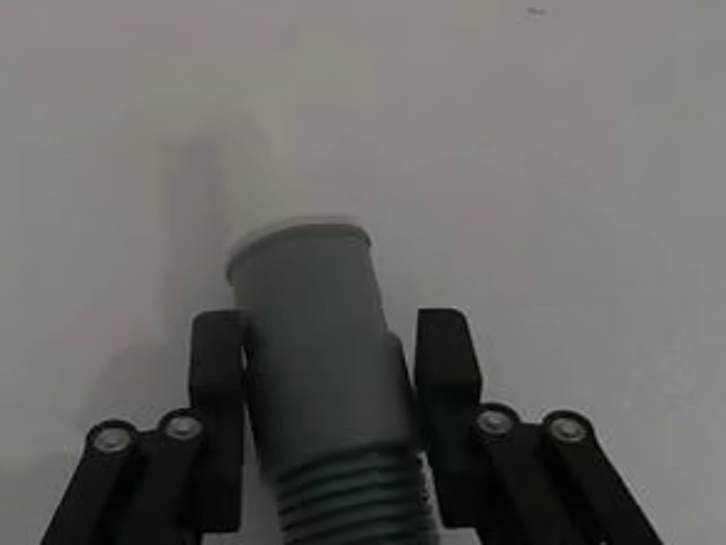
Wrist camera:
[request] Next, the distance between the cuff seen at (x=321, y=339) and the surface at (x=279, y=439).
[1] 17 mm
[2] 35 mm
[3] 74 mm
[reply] [1]
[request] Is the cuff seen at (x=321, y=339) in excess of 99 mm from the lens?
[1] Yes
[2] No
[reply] [1]
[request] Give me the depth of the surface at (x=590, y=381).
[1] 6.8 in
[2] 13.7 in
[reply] [1]
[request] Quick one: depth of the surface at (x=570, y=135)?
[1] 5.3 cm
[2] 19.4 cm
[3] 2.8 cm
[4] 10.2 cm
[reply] [2]
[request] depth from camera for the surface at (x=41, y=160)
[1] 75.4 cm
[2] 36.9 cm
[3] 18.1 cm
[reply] [3]
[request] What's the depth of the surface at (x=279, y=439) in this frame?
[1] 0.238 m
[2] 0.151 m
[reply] [2]
